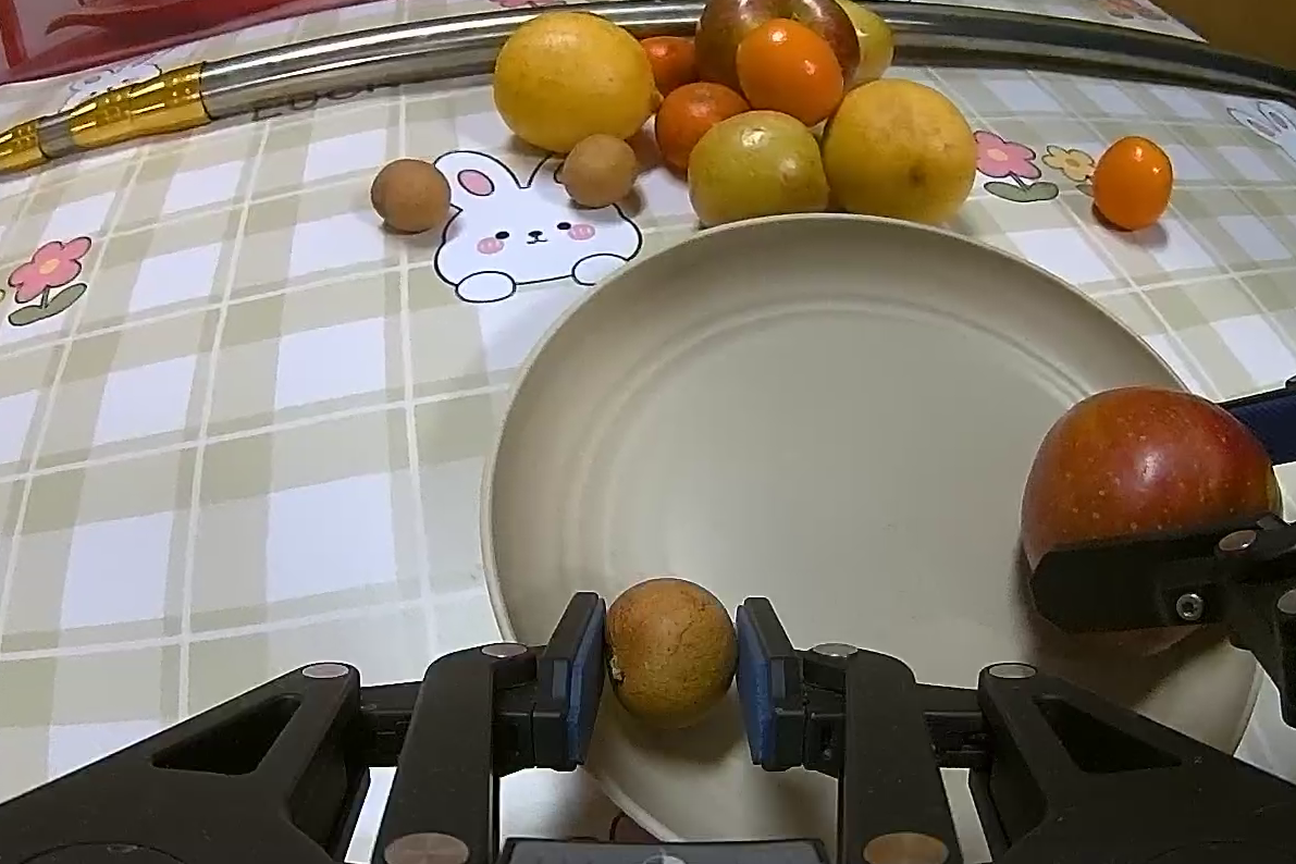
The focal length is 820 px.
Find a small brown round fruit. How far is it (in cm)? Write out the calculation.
Pixel: (671, 636)
Opposite edges: (670, 579), (670, 727)
Apparent size = 727 - 579 = 148 px
Real size ≈ 2.8 cm
Depth = focal length × real size / apparent size = 820 × 2.8 / 148 = 15.5 cm
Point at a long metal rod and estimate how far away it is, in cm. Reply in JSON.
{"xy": [291, 75], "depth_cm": 32.8}
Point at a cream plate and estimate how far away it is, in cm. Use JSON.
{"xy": [811, 415], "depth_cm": 22.2}
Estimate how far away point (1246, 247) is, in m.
0.303
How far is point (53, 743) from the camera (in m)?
0.151
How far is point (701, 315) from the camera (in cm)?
23.3
